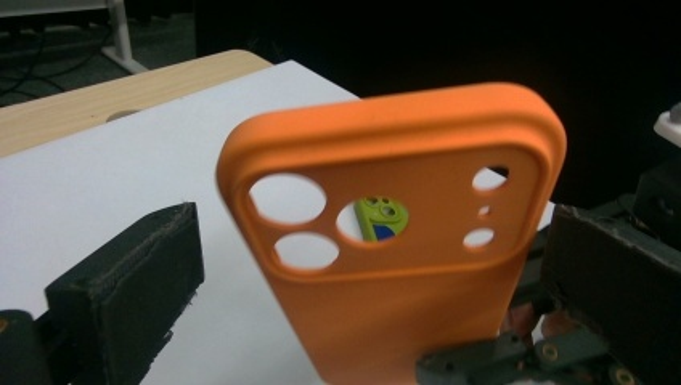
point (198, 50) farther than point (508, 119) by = 1.376 m
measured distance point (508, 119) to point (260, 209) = 0.256 m
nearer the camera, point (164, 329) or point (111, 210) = point (164, 329)
